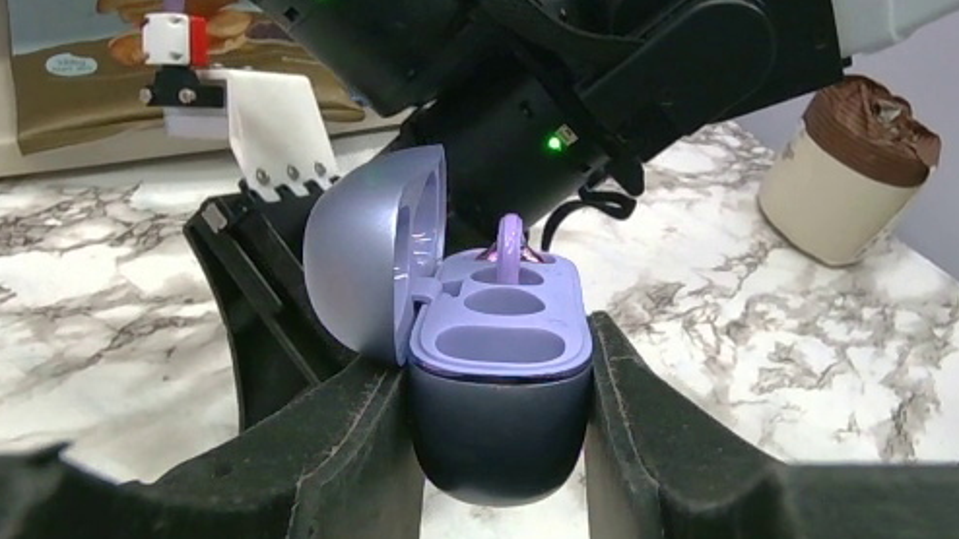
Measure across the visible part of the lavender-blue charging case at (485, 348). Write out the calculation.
Physical span ≈ 5.5 cm
Endpoints: (360, 166), (570, 472)
Span in pixels = √((570 - 360)² + (472 - 166)²) = 371 px
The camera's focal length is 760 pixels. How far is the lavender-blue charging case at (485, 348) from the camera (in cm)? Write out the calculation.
Depth = focal length · physical span / span in pixels = 760 · 5.5 / 371 = 11.3 cm
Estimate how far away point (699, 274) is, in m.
0.57
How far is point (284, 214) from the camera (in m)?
0.27
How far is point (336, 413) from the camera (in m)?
0.09
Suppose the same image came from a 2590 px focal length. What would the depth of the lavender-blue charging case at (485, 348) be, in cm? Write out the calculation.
Depth = focal length · physical span / span in pixels = 2590 · 5.5 / 371 = 38.4 cm
